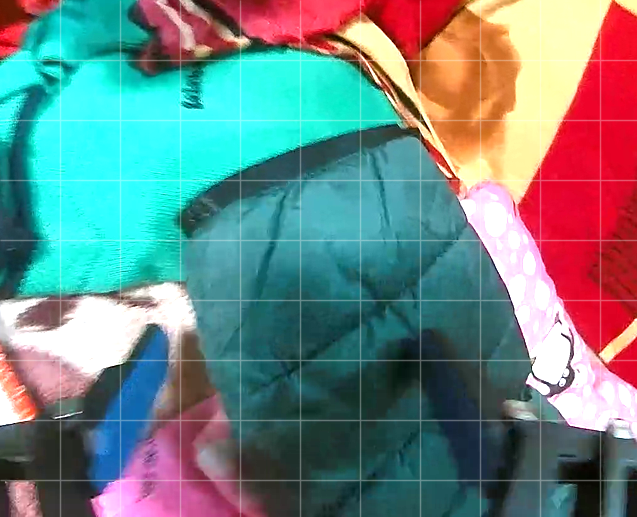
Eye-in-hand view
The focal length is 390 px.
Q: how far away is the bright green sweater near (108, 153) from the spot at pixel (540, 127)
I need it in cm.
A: 26.7
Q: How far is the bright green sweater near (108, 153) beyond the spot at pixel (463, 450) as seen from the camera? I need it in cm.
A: 5.0
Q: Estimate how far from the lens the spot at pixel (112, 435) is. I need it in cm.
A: 7.0
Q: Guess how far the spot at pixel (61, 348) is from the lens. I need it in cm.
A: 11.2
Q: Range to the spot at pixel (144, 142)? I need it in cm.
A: 13.5
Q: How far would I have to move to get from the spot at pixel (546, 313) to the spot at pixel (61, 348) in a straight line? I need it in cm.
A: 25.8
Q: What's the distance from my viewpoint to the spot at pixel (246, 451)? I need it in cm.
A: 11.2
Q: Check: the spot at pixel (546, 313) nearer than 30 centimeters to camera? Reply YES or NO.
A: YES.
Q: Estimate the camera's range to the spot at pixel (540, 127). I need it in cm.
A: 23.4
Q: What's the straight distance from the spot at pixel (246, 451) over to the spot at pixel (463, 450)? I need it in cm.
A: 6.8
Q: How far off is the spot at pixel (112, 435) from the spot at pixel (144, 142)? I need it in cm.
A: 11.0
